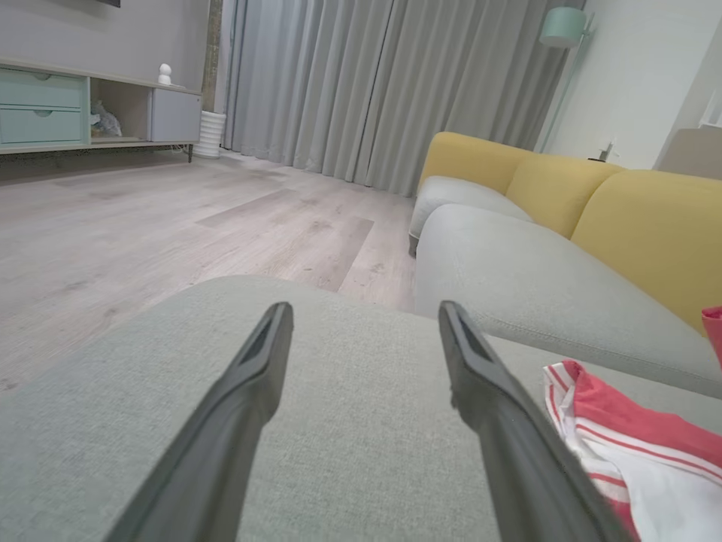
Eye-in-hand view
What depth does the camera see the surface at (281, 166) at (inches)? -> The camera is 143.0 inches from the surface at (281, 166).
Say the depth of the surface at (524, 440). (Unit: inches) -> That's 2.5 inches.
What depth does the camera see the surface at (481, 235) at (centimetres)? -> About 104.2 centimetres.
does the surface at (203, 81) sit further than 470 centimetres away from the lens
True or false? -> false
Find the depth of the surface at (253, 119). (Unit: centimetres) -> About 364.0 centimetres from the camera.
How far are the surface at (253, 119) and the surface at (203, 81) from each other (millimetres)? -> Approximately 686 millimetres.
